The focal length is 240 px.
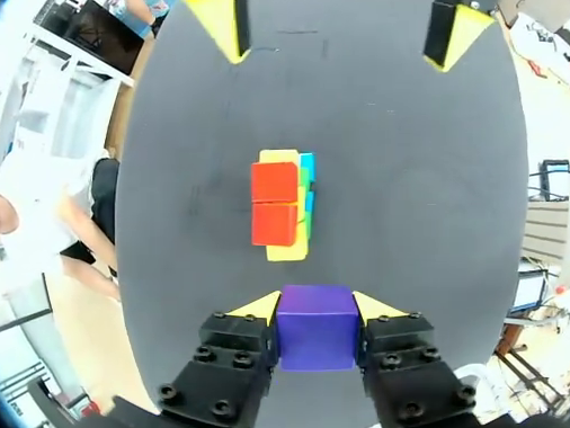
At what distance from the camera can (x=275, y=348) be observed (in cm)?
8.7

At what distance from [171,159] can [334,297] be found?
1.037 feet

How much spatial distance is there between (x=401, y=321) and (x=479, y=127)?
0.320 metres

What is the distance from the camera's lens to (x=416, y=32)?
241 mm

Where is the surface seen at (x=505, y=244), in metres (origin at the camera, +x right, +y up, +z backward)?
(0.313, -0.050, -0.229)

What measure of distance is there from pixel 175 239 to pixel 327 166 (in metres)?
0.239

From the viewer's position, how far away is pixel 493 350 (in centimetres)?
23.2

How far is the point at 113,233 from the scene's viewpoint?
57.1 centimetres

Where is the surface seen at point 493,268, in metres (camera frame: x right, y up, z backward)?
(0.295, -0.084, -0.235)

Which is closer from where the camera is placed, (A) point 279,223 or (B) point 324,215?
(A) point 279,223

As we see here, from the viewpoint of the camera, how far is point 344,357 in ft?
0.288

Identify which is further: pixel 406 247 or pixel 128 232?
pixel 128 232

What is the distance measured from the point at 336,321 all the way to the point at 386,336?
0.083 feet

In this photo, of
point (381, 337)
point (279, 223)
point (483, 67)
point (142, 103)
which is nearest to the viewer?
point (381, 337)

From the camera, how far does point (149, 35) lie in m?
1.261

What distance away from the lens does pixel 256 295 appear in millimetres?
304

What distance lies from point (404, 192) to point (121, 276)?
488mm

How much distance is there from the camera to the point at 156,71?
33.0 centimetres

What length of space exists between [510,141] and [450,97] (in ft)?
0.404

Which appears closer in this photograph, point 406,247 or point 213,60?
point 406,247

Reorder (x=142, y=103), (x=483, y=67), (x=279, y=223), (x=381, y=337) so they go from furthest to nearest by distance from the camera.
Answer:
(x=142, y=103) → (x=483, y=67) → (x=279, y=223) → (x=381, y=337)

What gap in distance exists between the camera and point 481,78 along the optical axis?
22.2 centimetres

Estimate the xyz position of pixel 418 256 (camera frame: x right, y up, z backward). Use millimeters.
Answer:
(165, -55, -260)
